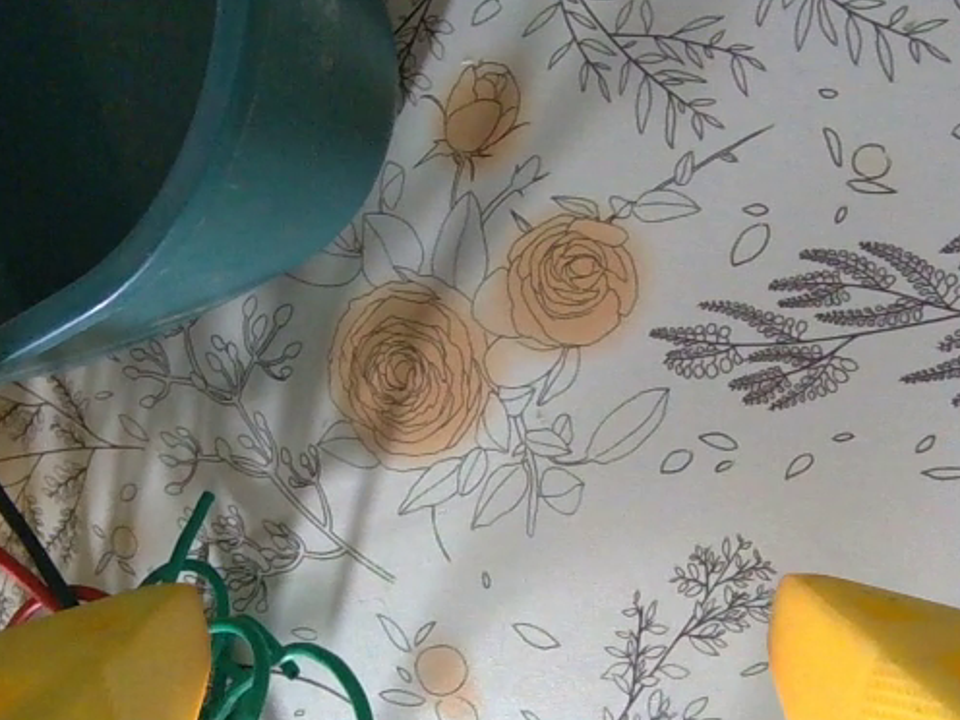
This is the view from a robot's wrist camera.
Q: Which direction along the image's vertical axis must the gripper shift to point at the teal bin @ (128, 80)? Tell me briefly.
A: Looks like up.
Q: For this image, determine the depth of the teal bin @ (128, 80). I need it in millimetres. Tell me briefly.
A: Its depth is about 186 mm.
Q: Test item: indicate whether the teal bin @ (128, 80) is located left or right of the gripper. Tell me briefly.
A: The teal bin @ (128, 80)? left.
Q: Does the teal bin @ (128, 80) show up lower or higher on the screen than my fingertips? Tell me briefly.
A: In the image, the teal bin @ (128, 80) appears higher than the fingertips.
